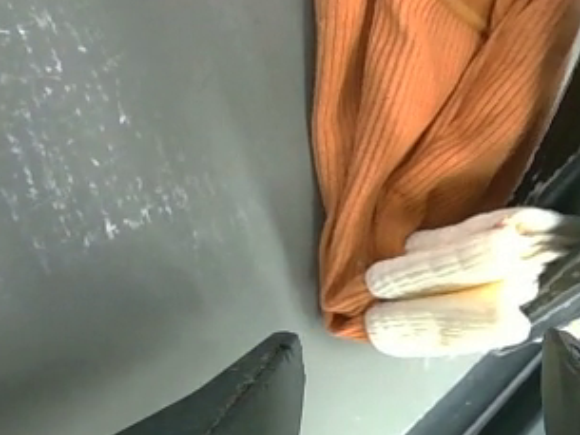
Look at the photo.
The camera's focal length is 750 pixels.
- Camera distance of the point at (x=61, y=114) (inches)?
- 5.3 in
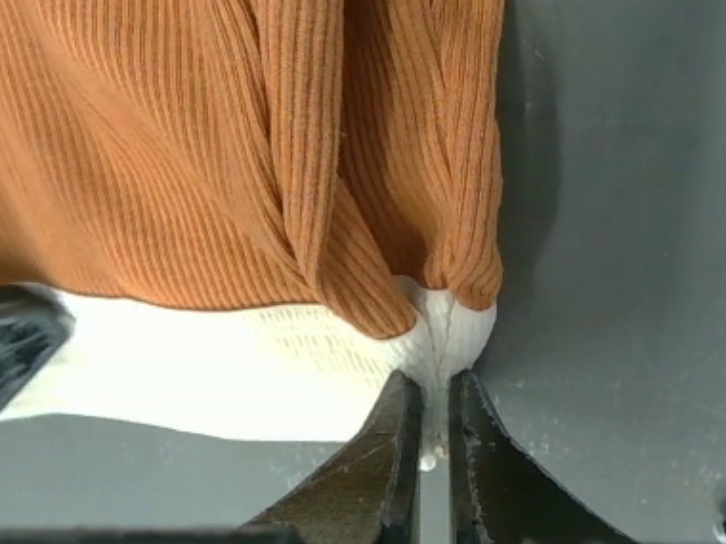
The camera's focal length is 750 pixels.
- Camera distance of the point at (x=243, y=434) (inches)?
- 6.9 in
